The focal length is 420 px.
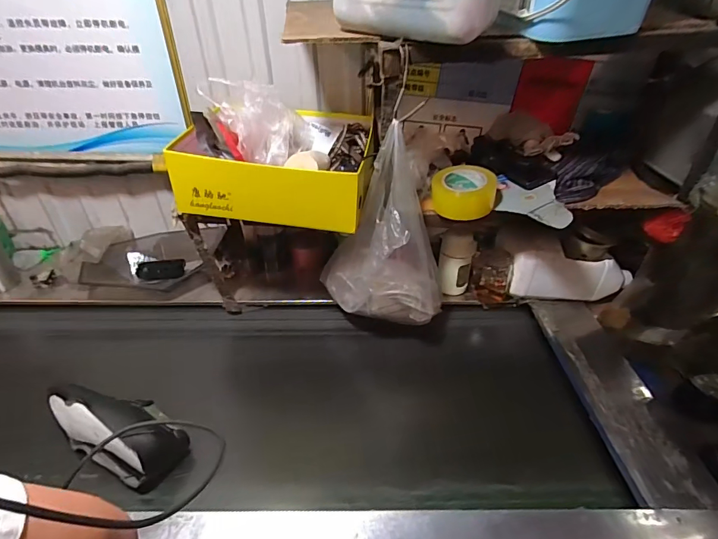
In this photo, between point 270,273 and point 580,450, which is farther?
point 270,273

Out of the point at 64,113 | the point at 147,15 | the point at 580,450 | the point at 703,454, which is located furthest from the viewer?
the point at 64,113

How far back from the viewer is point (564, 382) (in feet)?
2.679

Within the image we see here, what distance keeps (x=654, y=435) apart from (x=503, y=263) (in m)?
0.423

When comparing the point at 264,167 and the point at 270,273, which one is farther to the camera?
the point at 270,273

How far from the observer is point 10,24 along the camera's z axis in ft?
2.789

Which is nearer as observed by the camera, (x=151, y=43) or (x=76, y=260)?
(x=151, y=43)

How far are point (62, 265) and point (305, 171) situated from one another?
73.4cm

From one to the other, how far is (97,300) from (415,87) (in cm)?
89.9

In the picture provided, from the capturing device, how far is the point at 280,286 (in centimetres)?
110.1

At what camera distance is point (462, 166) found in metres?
0.827

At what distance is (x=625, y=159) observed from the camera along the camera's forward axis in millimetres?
913

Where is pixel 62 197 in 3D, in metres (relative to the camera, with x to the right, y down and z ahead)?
(-0.761, -0.184, 1.078)

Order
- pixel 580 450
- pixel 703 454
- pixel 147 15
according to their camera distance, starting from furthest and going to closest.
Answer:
pixel 147 15 > pixel 580 450 > pixel 703 454

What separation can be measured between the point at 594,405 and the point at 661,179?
47.4 cm

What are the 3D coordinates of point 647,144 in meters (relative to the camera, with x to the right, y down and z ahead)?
(0.600, -0.259, 0.862)

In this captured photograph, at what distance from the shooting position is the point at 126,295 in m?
1.019

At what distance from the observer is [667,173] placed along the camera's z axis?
0.818 meters

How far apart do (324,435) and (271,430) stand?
0.342ft

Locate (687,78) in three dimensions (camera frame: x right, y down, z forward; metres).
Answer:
(0.614, -0.356, 0.774)

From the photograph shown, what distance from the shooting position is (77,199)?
1080mm

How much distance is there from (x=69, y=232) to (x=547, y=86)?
125.8 centimetres

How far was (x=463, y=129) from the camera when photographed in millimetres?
962
